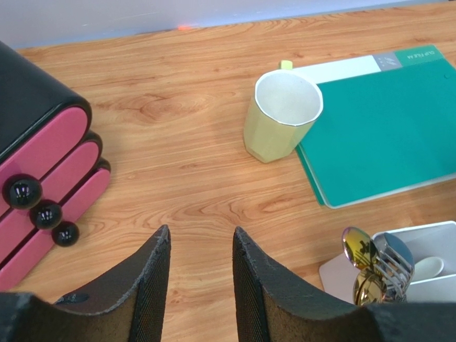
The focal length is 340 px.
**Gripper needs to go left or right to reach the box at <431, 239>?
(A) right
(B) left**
A

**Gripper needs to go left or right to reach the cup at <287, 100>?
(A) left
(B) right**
B

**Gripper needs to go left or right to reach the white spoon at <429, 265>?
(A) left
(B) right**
B

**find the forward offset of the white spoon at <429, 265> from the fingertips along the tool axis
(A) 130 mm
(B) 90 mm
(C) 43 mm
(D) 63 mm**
B

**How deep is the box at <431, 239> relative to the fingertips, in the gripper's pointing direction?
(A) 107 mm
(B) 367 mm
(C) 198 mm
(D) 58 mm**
A

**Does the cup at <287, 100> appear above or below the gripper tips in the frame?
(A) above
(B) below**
A

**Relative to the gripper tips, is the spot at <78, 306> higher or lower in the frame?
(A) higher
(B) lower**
B

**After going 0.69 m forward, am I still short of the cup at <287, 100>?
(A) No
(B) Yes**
A

